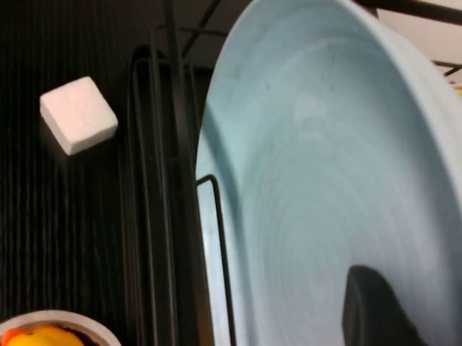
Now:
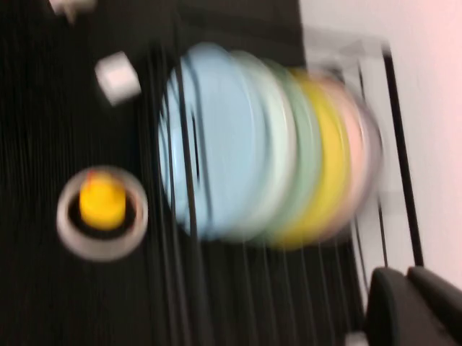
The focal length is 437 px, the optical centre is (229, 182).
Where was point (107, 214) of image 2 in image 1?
out of view
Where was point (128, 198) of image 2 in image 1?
out of view
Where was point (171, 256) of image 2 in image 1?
out of view
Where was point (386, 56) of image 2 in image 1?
out of view
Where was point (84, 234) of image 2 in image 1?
out of view
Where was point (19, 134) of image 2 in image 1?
out of view
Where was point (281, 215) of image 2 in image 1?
out of view
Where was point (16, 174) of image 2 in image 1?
out of view
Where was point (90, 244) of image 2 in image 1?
out of view
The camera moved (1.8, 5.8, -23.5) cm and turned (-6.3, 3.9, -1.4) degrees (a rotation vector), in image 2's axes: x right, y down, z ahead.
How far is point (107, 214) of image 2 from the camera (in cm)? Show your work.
In image 1: out of view, so can't triangulate
Estimated depth ~ 48.6 cm
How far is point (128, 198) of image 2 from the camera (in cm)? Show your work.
In image 1: out of view, so can't triangulate
Estimated depth ~ 50.4 cm
